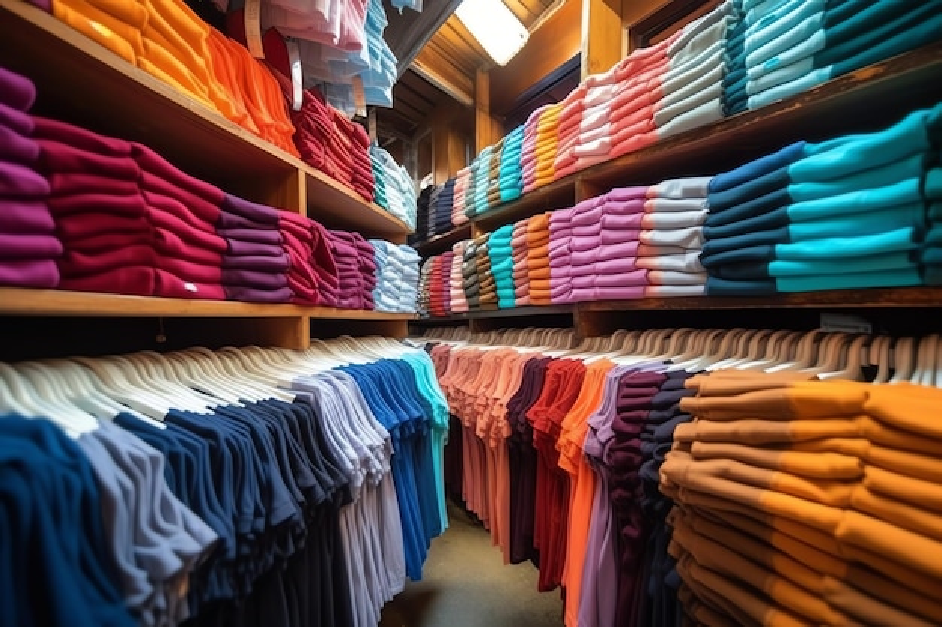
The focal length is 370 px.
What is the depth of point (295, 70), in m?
1.158
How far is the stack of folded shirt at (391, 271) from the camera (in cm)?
190.9
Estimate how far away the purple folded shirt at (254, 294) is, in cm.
96.1
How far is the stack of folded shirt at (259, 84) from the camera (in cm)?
105.2
